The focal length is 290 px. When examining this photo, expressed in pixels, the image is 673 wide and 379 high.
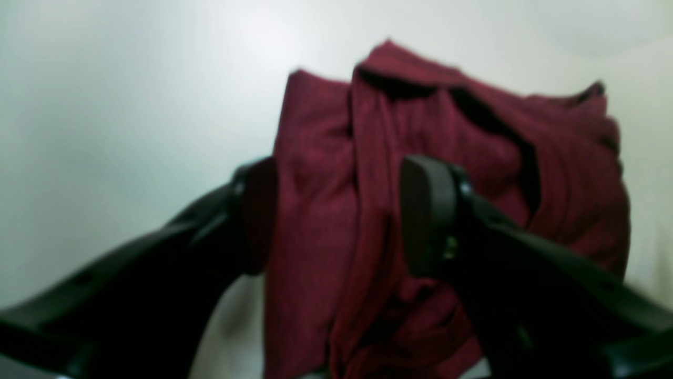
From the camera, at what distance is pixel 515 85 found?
0.21m

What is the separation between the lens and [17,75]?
5.04 inches

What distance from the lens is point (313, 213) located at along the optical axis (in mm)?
144

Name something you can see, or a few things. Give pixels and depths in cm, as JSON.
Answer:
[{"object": "shirt", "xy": [473, 157], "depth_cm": 16.2}]

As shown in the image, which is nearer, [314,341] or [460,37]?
[314,341]

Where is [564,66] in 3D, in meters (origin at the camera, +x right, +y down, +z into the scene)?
(0.179, -0.101, 0.227)

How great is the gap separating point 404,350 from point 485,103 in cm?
14.5

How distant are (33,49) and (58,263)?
10.1 centimetres

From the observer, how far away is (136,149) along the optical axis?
14.0cm

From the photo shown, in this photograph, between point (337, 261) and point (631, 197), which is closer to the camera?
point (337, 261)

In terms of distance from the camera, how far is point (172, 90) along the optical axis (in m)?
0.15

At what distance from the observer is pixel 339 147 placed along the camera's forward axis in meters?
0.15

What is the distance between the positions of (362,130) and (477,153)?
68mm

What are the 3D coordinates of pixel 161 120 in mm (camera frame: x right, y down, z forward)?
(-91, -36, 144)

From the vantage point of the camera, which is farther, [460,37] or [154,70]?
[460,37]

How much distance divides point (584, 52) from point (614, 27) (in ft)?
0.16

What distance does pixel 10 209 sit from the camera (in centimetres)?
12.5

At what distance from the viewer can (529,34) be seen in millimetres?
218
